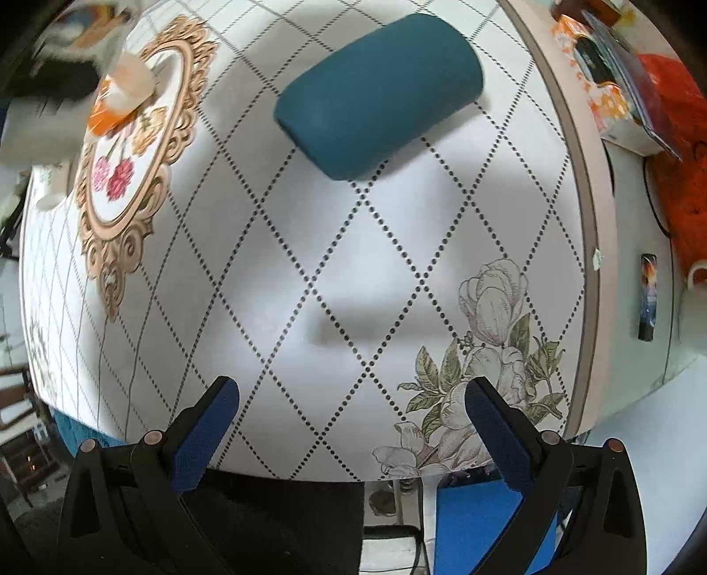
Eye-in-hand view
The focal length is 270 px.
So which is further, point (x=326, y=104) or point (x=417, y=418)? Point (x=417, y=418)
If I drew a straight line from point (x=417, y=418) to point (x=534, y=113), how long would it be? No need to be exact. 0.38 meters
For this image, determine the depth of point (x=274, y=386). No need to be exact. 0.26 meters
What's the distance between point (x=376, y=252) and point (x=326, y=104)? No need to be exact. 0.14 meters
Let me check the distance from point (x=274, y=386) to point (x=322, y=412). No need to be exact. 0.06 meters
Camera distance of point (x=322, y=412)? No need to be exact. 0.25 meters
